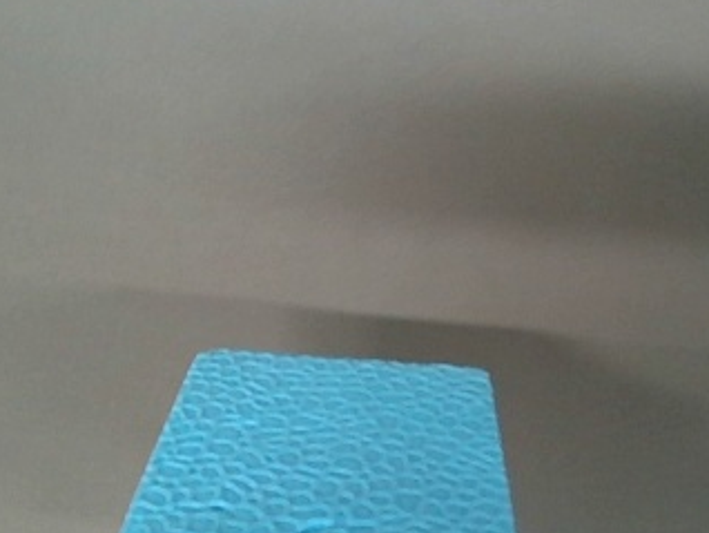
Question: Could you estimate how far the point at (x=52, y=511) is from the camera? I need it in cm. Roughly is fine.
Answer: Close to 28 centimeters.

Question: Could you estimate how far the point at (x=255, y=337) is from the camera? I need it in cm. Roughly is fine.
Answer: Close to 25 centimeters.

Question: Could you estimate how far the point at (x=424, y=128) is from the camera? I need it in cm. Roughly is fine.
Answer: Close to 22 centimeters.

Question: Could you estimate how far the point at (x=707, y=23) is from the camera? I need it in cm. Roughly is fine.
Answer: Close to 20 centimeters.

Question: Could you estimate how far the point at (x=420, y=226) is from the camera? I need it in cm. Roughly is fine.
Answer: Close to 23 centimeters.

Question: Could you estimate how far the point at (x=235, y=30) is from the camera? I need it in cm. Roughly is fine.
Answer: Close to 22 centimeters.

